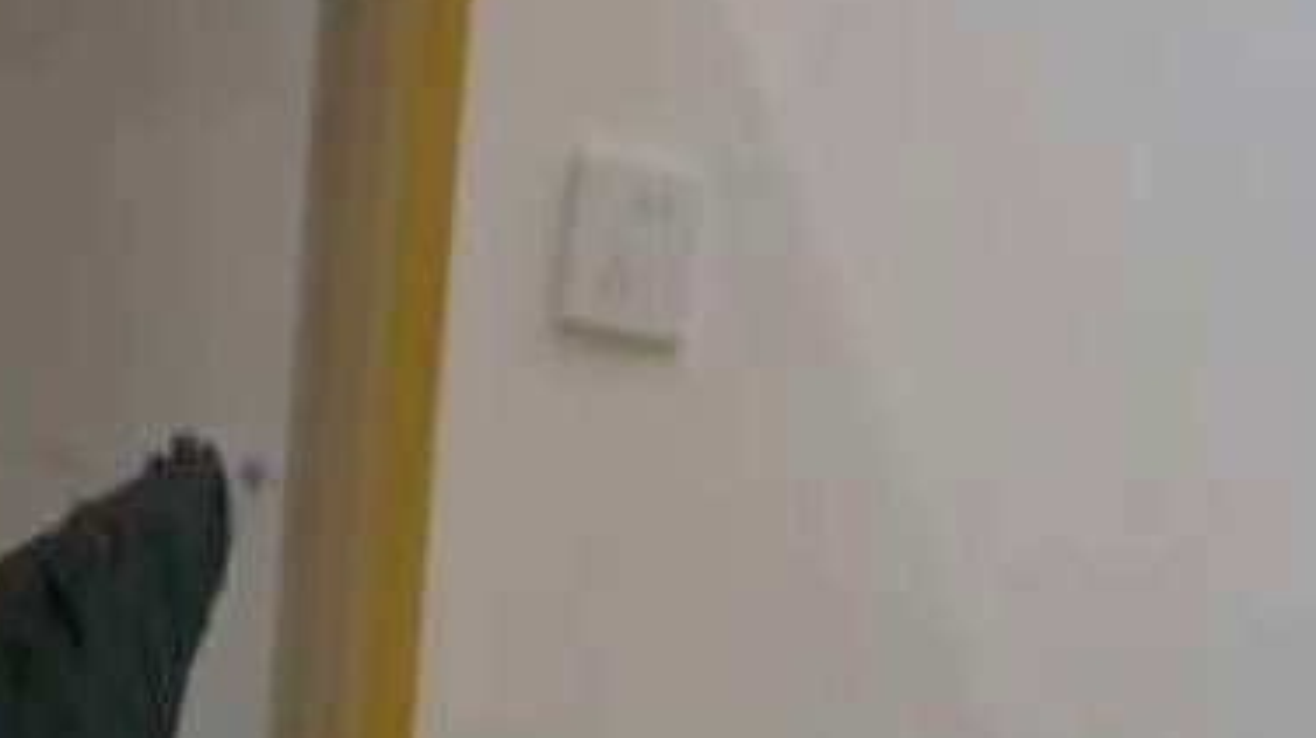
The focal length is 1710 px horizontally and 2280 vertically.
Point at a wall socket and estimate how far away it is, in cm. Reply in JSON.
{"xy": [631, 197], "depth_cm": 111.3}
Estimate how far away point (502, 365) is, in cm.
110.7
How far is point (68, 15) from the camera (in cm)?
99.1
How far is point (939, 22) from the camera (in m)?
1.153
